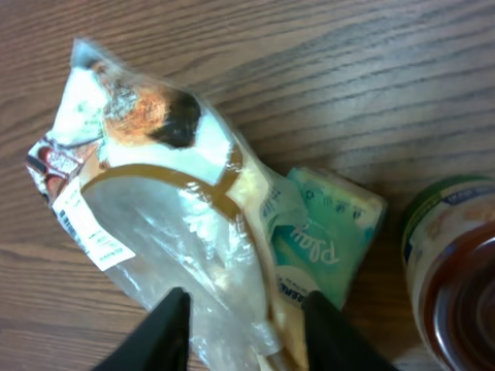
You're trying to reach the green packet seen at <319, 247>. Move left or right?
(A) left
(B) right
(B) right

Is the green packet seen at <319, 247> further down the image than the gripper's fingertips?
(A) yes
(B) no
(B) no

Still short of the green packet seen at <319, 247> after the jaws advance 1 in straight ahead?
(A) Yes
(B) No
(A) Yes

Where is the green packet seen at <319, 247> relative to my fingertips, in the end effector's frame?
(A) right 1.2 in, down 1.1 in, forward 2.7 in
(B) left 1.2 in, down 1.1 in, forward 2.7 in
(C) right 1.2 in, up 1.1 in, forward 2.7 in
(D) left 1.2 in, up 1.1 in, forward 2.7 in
(A) right 1.2 in, down 1.1 in, forward 2.7 in

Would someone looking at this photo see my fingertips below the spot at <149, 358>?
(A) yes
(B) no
(B) no

